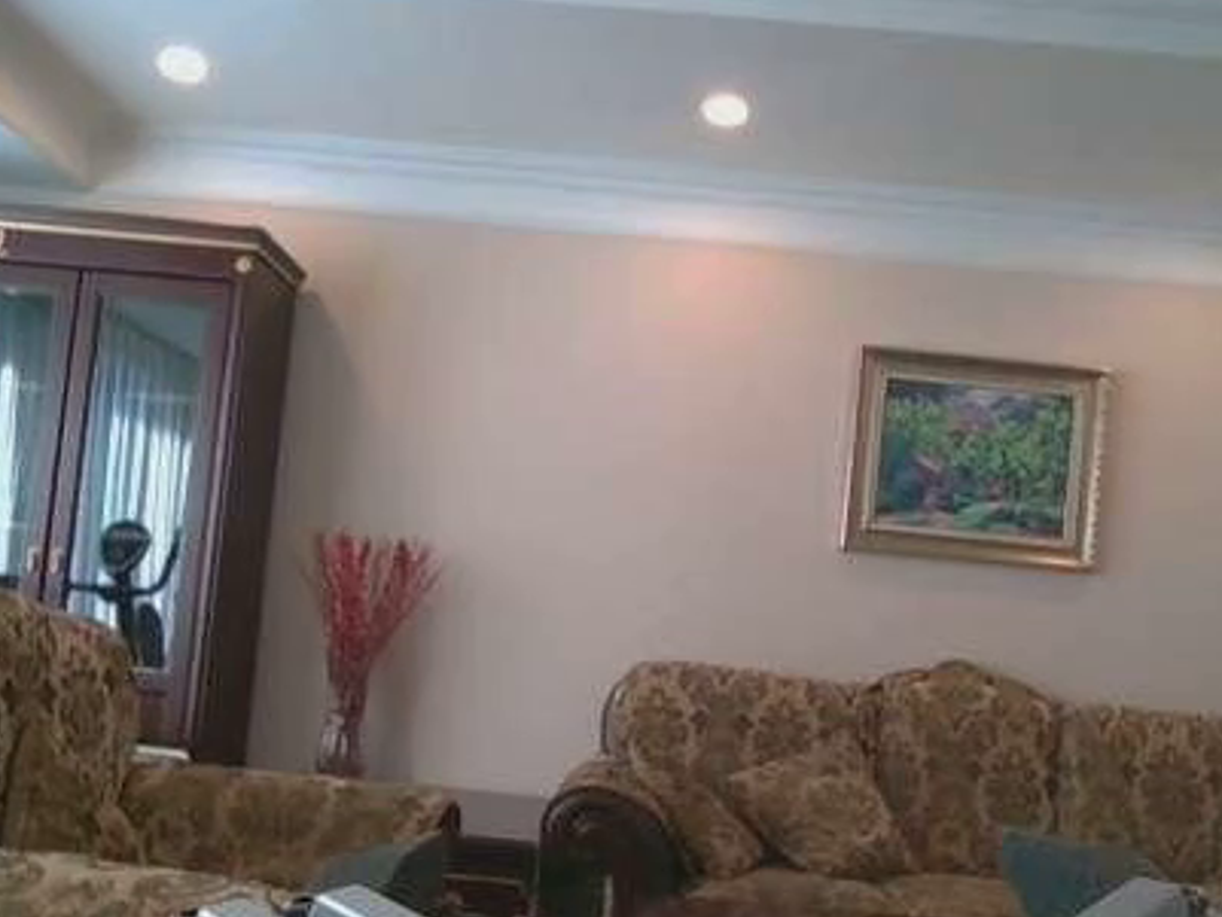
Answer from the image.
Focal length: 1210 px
- Estimate the camera's range to the framed landscape painting near (979,458).
- around 12.4 ft
- Before the grasp: does the framed landscape painting near (979,458) fit within a 3.2 ft grip aperture?
- yes
